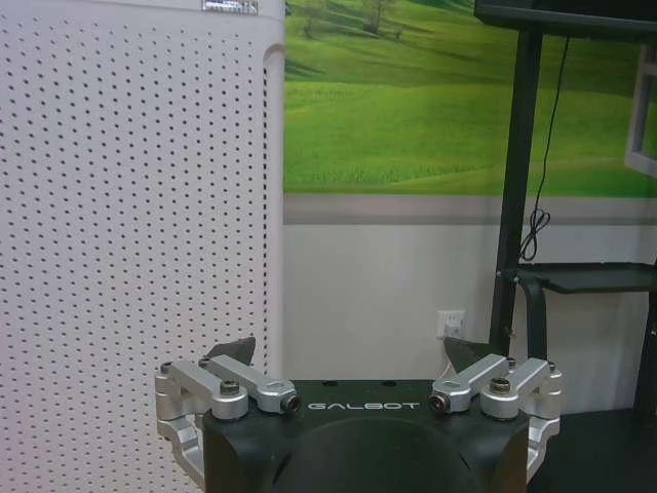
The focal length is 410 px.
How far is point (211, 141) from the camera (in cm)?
54.3
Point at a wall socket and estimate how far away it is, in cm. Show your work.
Position in the image: (450, 318)
Edges: (437, 324), (464, 324)
Span in pixels = 464 - 437 = 27 px
Physical span ≈ 8.1 cm
Distance from the camera = focal length · physical span / span in pixels = 410 · 8.1 / 27 = 123.0 cm
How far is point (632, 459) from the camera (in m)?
1.09
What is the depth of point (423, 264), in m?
1.18
